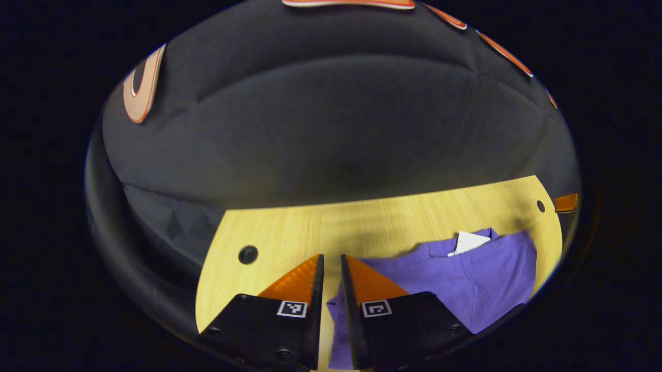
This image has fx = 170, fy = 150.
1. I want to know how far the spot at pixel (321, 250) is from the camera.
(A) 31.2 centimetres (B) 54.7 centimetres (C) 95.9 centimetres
(A)
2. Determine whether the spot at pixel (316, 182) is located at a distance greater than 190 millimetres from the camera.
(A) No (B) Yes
(B)
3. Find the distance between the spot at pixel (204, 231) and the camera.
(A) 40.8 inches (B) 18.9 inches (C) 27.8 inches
(B)
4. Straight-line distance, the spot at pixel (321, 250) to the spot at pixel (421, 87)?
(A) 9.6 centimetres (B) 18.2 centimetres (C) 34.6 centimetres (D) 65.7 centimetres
(C)
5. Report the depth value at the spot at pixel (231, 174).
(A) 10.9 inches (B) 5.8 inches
(A)
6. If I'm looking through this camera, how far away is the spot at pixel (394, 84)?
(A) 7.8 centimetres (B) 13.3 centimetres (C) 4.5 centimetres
(B)
